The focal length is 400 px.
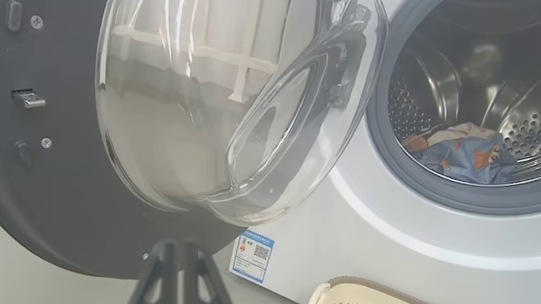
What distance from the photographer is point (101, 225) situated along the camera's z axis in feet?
0.962

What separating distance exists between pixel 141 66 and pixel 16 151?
0.315ft

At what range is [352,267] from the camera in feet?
2.131

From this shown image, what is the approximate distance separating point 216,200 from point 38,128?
144 mm

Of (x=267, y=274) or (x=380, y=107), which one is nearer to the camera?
(x=380, y=107)

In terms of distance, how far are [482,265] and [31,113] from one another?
23.08 inches

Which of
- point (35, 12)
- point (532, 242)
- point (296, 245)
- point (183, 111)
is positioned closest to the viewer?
point (35, 12)

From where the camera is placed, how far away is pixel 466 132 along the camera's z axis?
27.92 inches

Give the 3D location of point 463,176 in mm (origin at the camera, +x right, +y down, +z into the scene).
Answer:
(279, 39, 642)

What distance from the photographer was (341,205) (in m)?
0.619

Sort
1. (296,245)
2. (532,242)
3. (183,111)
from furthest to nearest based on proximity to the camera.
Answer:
(296,245) → (532,242) → (183,111)

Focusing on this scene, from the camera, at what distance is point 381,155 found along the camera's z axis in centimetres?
59.3

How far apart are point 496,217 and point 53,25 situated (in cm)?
57.3

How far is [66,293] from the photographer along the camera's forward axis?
630mm

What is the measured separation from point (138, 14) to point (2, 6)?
80 mm

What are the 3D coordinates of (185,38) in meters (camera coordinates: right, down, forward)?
(-0.054, -0.073, 0.255)

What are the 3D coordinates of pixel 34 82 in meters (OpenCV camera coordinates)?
(-0.139, -0.043, 0.218)

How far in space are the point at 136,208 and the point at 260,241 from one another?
41.2 cm

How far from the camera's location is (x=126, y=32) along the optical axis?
0.246 m

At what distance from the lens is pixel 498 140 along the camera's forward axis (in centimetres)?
67.3

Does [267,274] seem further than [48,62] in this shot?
Yes

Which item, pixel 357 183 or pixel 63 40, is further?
pixel 357 183

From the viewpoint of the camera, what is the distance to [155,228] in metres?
0.335
